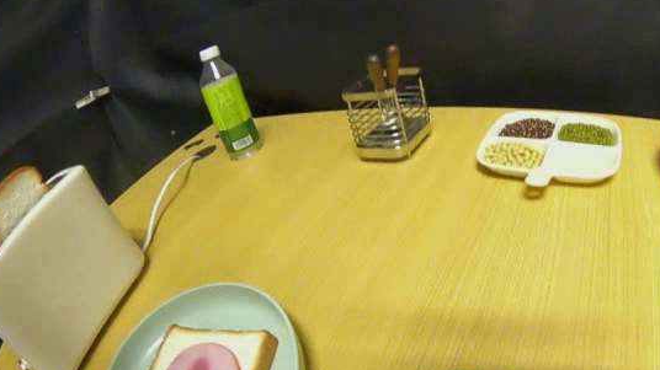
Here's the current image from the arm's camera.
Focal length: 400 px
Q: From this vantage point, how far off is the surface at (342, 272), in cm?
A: 34.3
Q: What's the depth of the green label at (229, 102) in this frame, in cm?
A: 63.6
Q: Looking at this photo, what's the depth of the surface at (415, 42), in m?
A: 0.627
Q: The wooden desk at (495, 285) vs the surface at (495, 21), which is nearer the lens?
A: wooden desk at (495, 285)
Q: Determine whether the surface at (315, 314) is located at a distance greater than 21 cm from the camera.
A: Yes
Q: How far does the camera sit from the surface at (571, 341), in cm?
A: 20.1
